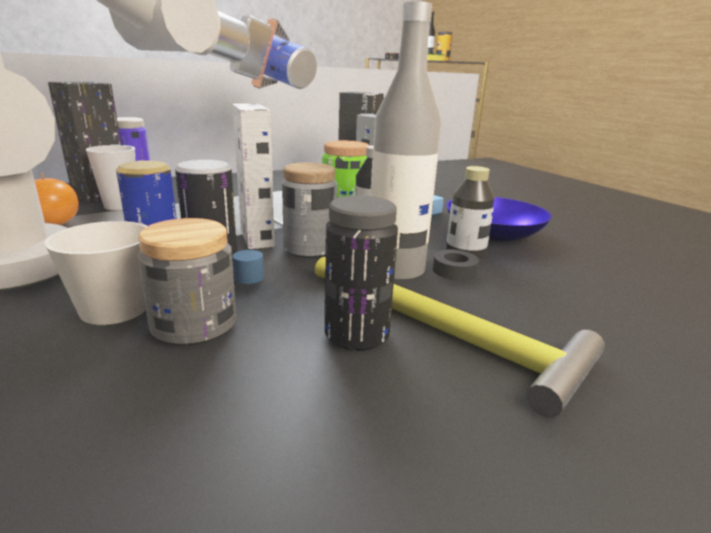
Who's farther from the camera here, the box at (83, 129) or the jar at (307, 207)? The box.
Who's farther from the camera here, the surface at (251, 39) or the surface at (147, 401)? The surface at (251, 39).
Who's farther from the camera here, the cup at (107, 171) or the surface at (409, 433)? The cup at (107, 171).
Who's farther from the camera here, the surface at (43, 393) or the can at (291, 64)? The can at (291, 64).
